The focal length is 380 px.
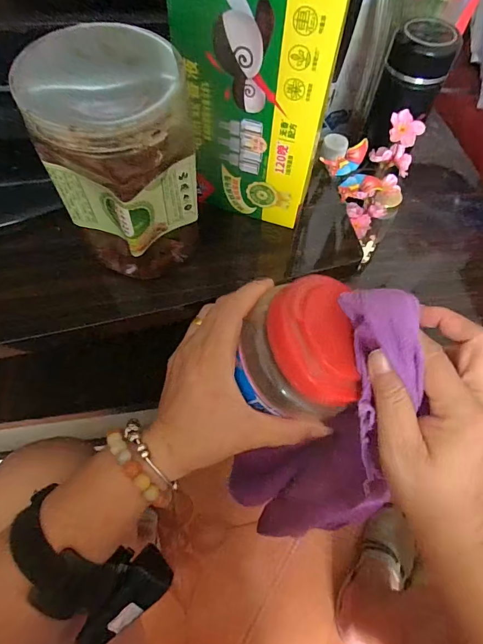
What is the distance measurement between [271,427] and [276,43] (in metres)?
0.240

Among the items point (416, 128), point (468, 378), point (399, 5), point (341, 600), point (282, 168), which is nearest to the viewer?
point (468, 378)

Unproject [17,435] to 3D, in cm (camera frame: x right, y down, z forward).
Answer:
(-25.8, 13.1, 44.1)

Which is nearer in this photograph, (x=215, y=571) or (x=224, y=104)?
(x=224, y=104)

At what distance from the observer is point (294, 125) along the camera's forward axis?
10.54 inches

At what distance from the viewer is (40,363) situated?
625 millimetres

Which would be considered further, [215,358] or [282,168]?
[282,168]

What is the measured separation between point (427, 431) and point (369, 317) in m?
0.072

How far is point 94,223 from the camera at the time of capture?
29.6 cm

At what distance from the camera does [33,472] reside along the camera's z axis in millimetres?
340

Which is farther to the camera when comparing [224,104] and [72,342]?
[72,342]

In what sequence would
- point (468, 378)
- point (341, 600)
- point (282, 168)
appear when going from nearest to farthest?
point (468, 378) → point (282, 168) → point (341, 600)

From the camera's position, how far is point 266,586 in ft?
2.105

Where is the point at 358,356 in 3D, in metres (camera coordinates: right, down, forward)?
(0.073, 0.021, 0.239)

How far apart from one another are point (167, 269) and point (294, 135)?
0.147 meters

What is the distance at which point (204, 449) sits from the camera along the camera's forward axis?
0.257 m

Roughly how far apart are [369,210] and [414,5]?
0.697 ft

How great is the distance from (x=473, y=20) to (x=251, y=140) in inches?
21.89

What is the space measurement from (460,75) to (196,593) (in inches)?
37.54

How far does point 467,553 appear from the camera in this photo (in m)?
0.214

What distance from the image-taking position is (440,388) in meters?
0.217

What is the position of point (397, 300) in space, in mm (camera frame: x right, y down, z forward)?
(91, -13, 223)

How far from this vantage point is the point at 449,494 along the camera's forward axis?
8.37 inches
